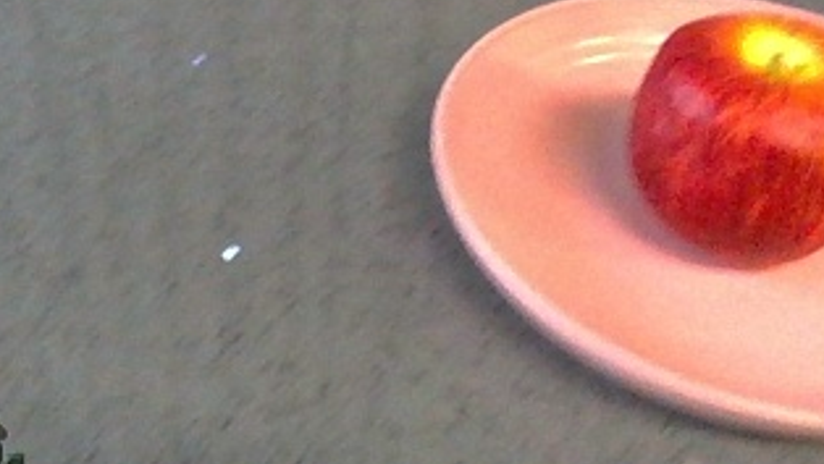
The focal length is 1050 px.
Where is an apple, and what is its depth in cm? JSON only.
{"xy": [762, 114], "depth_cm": 27.4}
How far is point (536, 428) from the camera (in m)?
0.273
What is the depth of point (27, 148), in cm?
35.3
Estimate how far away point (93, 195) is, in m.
0.336
